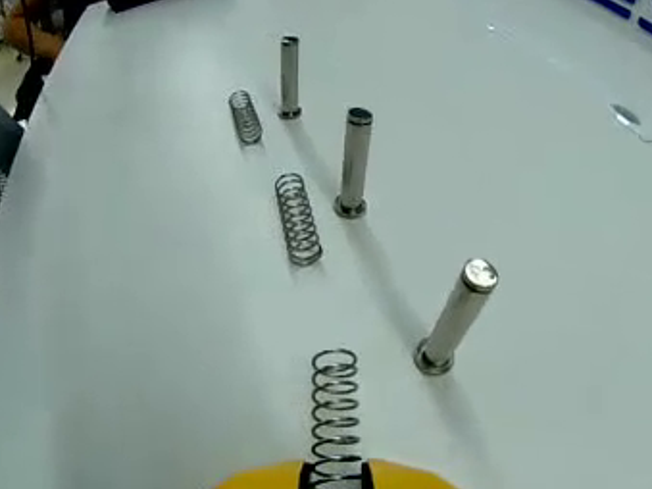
- Give the depth of point x=183, y=416 relative to the camera. Answer in centimetres. Tell me briefly.
- 13.8cm, roughly.
- Give the depth of point x=345, y=24 relative to the camera. Answer in centimetres. Tell me briefly.
- 43.4cm, roughly.
- Give the depth of point x=222, y=418 relative to the camera. Answer in centimetres. Tell me briefly.
- 13.8cm, roughly.
- Give the depth of point x=397, y=2 relative to the camera. Answer in centimetres. Tell me briefly.
- 53.0cm, roughly.
- Give the depth of point x=622, y=412 relative to the camera. Answer in centimetres. Tell me briefly.
- 13.9cm, roughly.
